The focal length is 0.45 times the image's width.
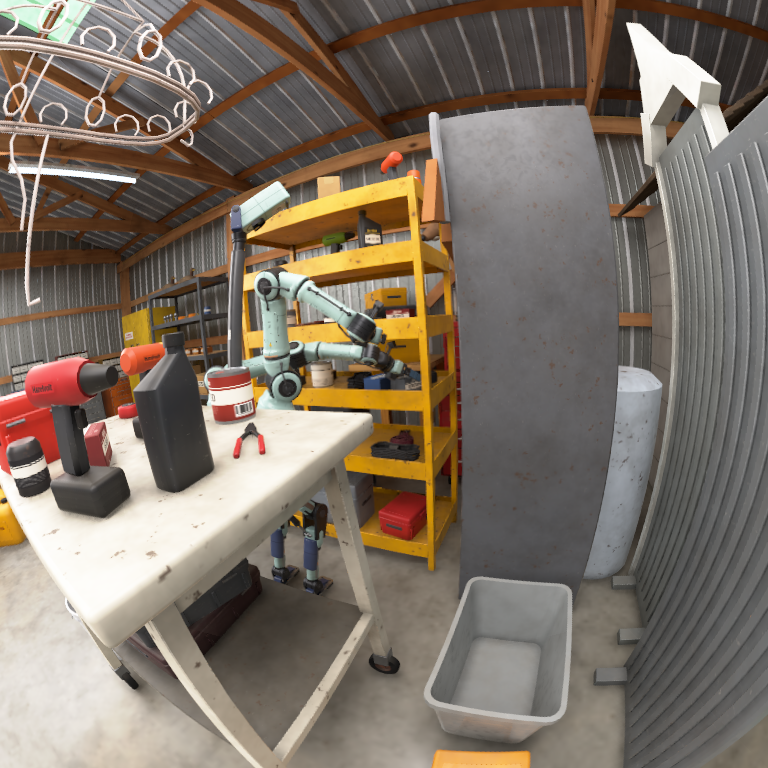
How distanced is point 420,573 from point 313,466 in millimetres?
1230

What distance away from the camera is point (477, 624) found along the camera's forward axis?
1018 mm

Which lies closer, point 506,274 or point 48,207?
point 506,274

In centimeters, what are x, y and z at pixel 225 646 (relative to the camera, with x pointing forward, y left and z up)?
(66.5, 42.4, -70.2)

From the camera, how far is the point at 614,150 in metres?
1.849

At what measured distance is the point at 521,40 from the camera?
4.394 ft

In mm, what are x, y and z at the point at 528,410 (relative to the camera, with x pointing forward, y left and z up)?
(996, -445, -82)

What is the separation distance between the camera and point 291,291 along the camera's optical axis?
905mm

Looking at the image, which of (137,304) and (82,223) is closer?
(82,223)

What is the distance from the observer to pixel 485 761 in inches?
17.93

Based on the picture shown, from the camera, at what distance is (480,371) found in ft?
3.398

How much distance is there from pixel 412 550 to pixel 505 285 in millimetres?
1218

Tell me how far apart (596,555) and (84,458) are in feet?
5.523

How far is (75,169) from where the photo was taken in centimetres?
150.4

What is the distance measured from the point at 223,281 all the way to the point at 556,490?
365.5 centimetres

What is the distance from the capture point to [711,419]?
0.660 meters

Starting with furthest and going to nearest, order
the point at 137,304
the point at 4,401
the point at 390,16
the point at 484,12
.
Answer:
1. the point at 137,304
2. the point at 390,16
3. the point at 484,12
4. the point at 4,401

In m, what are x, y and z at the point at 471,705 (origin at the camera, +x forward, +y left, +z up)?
(0.730, -0.278, -1.020)

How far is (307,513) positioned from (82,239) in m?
6.024

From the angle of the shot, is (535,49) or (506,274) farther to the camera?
(535,49)

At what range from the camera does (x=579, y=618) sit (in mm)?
998

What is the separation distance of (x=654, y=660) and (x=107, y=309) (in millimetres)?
6988

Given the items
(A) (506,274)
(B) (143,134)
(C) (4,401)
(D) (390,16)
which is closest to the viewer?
(C) (4,401)
